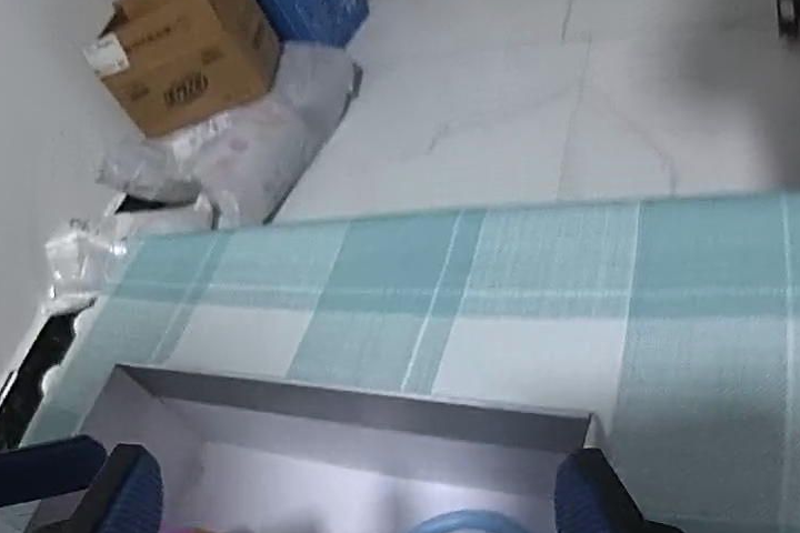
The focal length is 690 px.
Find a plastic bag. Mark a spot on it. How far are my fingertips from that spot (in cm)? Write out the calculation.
Where the fingertips would meet: pixel (367, 466), depth ≈ 12.9 cm
Plastic bag: pixel (247, 156), depth ≈ 106.2 cm
Forward = object depth - fingertip depth = 106.2 - 12.9 = 93.3 cm
Right of the fingertips ≈ -18.2 cm
Down from the fingertips ≈ -22.8 cm
Total distance = sqrt(forward^2 + right^2 + down^2) = sqrt(93.3^2 + (-18.2)^2 + (-22.8)^2) = 97.8 cm
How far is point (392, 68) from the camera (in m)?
1.250
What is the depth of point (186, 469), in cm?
28.0
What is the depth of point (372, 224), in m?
0.338
